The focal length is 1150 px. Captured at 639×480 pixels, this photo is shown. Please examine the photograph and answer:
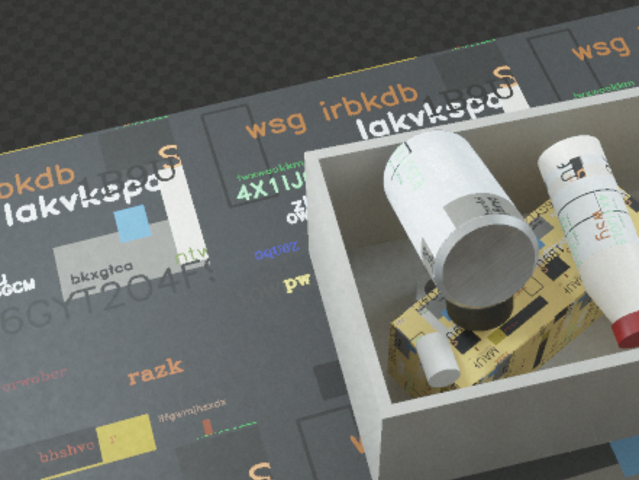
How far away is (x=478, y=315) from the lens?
72.1cm

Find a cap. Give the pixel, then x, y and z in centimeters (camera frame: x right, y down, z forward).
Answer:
(438, 360), at (7.3, 7.4, 70.7)

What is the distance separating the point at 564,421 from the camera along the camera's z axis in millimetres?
728

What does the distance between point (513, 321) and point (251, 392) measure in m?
0.190

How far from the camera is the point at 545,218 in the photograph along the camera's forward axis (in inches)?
31.17

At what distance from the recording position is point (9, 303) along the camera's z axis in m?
0.848

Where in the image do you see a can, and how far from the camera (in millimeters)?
[460, 219], 674 millimeters

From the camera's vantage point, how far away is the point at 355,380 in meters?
0.746

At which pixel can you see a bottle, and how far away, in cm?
(602, 238), 73.0 cm

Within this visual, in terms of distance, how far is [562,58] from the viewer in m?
0.974

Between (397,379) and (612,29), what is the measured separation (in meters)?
0.391

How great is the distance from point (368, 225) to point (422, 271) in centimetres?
5.3

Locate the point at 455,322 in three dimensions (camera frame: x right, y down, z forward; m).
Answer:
(0.087, 0.053, 0.737)

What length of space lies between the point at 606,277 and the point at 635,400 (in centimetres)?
8.1

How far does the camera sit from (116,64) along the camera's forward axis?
2202 mm

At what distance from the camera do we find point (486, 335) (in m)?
0.741

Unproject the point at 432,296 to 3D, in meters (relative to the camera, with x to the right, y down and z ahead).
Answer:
(0.074, 0.037, 0.758)
